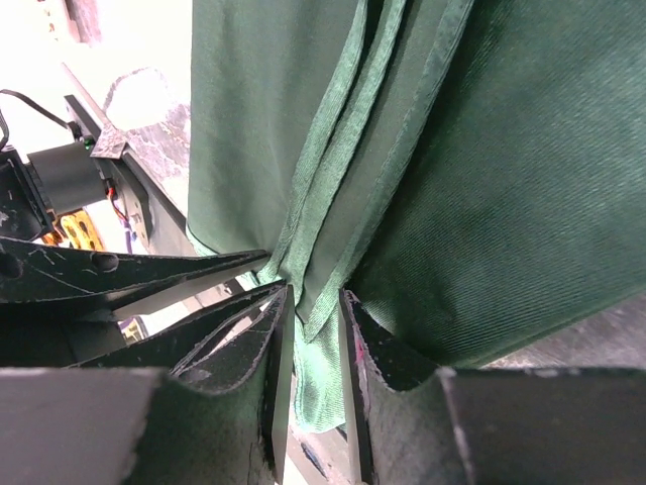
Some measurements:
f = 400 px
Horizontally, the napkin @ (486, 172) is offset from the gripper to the right.
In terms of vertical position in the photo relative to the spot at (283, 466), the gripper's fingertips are further up.
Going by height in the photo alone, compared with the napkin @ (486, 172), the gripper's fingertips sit lower.
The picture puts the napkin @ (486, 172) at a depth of 3.6 inches.
